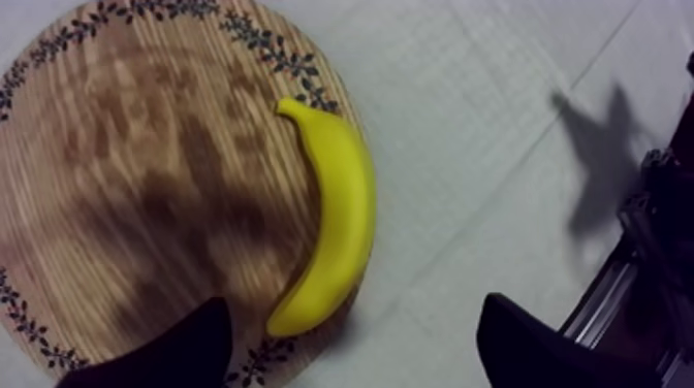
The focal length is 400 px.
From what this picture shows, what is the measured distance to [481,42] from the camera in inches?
9.69

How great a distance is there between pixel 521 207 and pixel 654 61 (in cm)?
21.8

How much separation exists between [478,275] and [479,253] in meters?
0.014

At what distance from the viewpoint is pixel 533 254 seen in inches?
10.01

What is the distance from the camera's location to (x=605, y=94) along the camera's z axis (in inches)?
10.46

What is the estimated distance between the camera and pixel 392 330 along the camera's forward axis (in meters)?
0.238

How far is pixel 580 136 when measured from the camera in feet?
0.857

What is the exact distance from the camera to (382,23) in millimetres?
235

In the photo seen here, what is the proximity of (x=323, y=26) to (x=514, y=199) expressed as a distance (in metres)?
0.166

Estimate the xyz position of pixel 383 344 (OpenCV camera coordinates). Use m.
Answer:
(0.023, 0.092, 0.237)

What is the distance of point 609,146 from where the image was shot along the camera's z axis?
0.267m

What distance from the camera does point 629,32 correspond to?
0.270m

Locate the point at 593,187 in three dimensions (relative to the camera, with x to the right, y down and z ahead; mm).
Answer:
(189, -8, 264)

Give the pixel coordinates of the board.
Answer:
[134,186]

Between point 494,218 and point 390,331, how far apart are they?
0.098 m
